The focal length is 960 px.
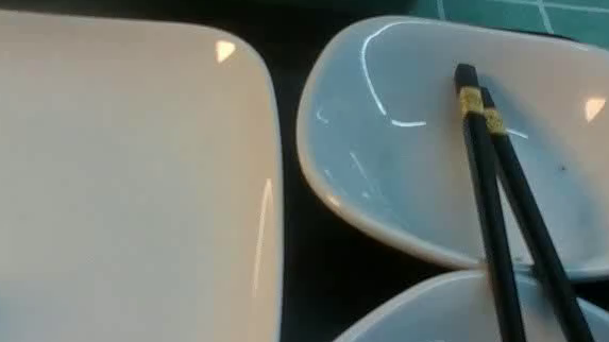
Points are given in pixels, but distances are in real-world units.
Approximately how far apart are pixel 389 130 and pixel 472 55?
0.042 m

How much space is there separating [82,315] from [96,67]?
116 millimetres

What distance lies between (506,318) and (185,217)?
0.356ft

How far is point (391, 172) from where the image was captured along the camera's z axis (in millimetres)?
327

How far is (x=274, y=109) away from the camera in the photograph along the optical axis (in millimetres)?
332

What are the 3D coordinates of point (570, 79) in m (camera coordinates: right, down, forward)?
(0.096, -0.033, 0.346)

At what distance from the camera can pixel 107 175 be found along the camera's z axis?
313 mm

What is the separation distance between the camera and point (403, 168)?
0.331 m

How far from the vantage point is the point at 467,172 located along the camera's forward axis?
33.2cm

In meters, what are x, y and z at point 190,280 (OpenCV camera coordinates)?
(-0.033, 0.032, 0.281)

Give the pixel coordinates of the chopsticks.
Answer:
(498, 248)

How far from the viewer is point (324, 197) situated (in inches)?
10.82

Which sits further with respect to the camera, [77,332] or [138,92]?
[138,92]

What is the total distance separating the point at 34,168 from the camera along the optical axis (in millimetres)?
313

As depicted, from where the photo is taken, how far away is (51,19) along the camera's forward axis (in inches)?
14.23

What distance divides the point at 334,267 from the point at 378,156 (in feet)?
0.185

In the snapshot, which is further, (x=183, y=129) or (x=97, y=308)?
(x=183, y=129)
